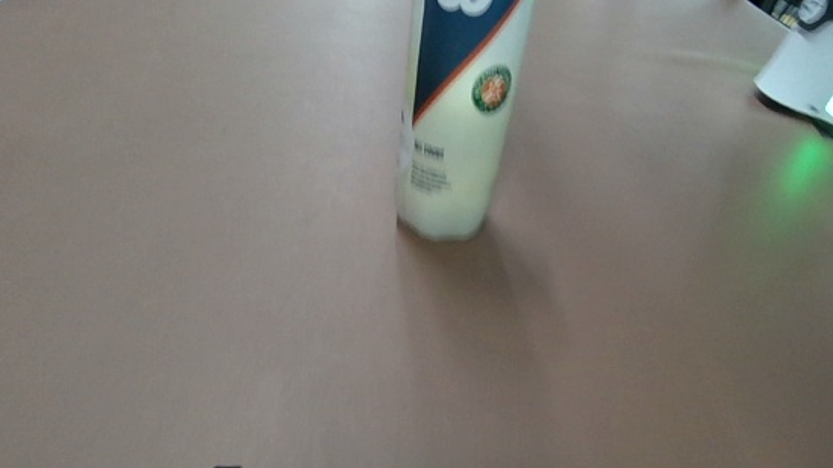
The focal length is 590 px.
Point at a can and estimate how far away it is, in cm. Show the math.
Pixel: (471, 62)
Endpoints: (409, 72), (515, 81)
Size in pixels = sqrt((515 - 409)**2 + (81 - 72)**2) = 106 px
True size ~ 6.5 cm
Distance = focal length * true size / size in pixels = 590 * 6.5 / 106 = 36.2 cm
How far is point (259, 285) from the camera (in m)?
0.370
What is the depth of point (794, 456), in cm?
32.4
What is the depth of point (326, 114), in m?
0.561
